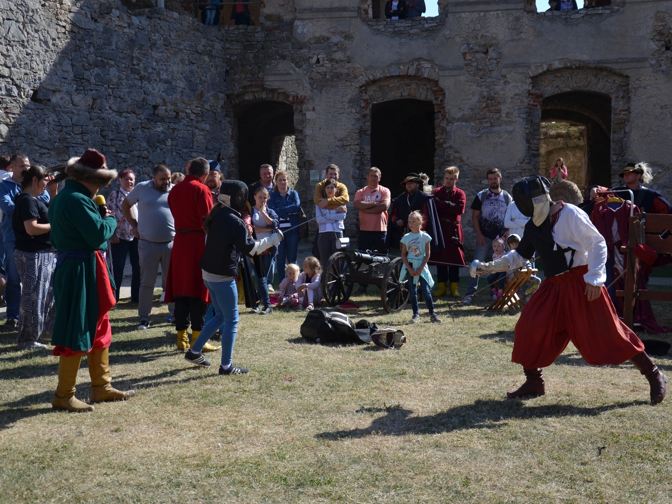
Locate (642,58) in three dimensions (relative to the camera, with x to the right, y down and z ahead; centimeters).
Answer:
(623, -394, 1304)

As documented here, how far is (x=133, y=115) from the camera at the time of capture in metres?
12.4

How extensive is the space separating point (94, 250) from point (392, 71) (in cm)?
1068

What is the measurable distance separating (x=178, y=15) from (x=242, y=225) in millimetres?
9581

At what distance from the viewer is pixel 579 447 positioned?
3617 mm

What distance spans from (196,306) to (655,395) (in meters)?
3.71

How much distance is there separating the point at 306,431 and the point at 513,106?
11132 millimetres

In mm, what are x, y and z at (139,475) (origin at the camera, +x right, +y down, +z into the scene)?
(-999, 1135, 3259)

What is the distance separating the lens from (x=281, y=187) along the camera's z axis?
29.0 ft

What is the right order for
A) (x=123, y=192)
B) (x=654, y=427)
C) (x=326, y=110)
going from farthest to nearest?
(x=326, y=110), (x=123, y=192), (x=654, y=427)

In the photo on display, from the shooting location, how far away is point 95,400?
4.44 m

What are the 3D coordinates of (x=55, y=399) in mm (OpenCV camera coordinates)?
(-1864, 979, 4268)

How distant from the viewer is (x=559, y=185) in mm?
6967

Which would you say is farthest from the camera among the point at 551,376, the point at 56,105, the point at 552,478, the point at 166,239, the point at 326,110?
the point at 326,110

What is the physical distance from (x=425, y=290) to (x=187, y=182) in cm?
302

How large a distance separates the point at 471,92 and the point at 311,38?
3692 millimetres

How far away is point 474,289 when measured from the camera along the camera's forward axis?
906cm

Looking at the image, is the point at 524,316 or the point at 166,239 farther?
the point at 166,239

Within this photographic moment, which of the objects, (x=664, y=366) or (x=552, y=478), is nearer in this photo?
(x=552, y=478)

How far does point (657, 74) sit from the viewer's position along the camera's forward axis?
513 inches

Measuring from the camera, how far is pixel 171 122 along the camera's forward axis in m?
13.2

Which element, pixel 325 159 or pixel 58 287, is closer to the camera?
pixel 58 287

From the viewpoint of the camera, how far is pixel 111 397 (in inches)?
176
